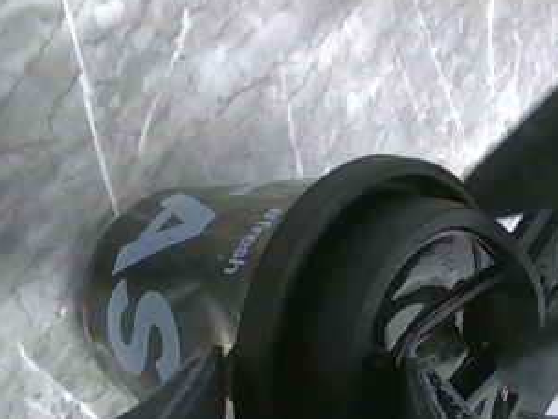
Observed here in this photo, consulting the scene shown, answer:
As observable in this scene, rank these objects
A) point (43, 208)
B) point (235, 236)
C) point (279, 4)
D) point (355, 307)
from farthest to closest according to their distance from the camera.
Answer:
point (279, 4) → point (43, 208) → point (235, 236) → point (355, 307)

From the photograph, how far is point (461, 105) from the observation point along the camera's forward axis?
340mm

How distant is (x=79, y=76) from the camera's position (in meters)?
0.21

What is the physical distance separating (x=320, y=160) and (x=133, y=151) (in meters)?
0.08

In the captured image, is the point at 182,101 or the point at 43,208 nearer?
the point at 43,208

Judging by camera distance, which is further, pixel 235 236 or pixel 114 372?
pixel 114 372

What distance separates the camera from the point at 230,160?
24.5cm

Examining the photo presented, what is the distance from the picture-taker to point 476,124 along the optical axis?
350 millimetres

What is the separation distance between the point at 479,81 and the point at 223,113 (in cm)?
16.0

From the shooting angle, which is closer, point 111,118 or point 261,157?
point 111,118

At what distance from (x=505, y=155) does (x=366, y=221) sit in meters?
0.05

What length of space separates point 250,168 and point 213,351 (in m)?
0.12

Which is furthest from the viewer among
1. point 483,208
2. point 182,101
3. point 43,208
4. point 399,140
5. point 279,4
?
point 399,140

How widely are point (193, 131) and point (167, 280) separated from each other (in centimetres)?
7.5

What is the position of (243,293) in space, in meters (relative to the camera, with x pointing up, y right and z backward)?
(-0.017, -0.007, -0.146)

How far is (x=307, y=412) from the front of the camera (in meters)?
0.13

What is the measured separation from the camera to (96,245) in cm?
21.0

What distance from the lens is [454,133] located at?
337 mm

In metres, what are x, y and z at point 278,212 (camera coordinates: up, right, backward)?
(-0.001, 0.000, -0.153)

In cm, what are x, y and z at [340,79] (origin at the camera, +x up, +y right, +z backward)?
(4.9, 2.4, -27.9)

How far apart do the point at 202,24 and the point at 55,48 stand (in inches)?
1.97

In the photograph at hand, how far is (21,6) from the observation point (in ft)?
0.63

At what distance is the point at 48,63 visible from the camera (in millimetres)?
199
